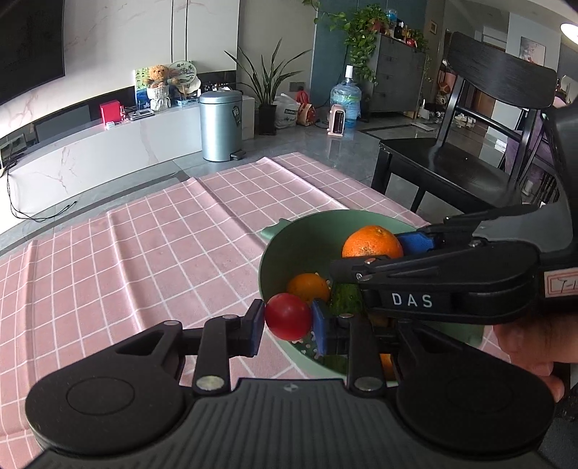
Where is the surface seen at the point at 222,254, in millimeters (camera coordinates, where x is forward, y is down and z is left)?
(344, 17, 89)

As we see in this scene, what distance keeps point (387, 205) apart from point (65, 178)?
158.6 cm

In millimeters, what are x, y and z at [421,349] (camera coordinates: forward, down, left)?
(72, 34, -41)

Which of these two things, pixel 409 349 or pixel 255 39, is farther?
pixel 255 39

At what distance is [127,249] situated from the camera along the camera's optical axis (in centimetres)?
33.6

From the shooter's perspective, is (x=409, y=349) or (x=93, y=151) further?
(x=93, y=151)

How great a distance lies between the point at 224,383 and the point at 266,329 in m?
0.21

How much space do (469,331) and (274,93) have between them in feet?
6.59

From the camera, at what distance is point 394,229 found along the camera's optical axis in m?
0.29

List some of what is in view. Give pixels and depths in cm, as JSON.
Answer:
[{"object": "small red tomato", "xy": [288, 316], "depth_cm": 13.3}, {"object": "green bowl", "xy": [285, 249], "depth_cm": 26.5}, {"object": "black chair", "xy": [470, 155], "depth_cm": 76.2}, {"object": "pink checked tablecloth", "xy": [145, 253], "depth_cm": 33.3}, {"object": "green cucumber", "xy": [345, 298], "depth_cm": 25.4}]

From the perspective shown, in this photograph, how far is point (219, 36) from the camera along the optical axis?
4.678 ft

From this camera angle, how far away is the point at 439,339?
7.9 cm

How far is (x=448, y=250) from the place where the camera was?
11.4cm

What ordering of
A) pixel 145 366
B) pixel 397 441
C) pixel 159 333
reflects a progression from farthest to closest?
1. pixel 159 333
2. pixel 145 366
3. pixel 397 441

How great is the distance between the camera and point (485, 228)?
0.13 metres

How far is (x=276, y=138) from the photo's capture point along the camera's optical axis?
1.88 metres

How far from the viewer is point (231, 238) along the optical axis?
1.210ft

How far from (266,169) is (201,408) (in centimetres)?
52.7
